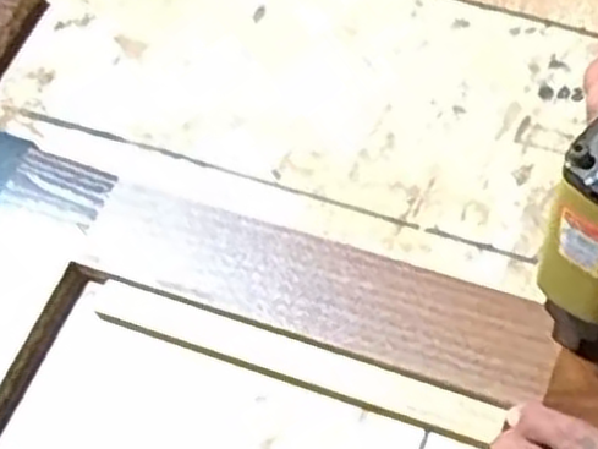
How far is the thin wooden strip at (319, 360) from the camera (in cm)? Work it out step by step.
Opposite edges: (95, 293), (501, 430)
True span: about 22.5 cm
Apparent span = sqrt((501 - 95)^2 + (430 - 293)^2) = 428 px
Focal length: about 980 px
Depth = focal length * true span / apparent span = 980 * 22.5 / 428 = 51.5 cm
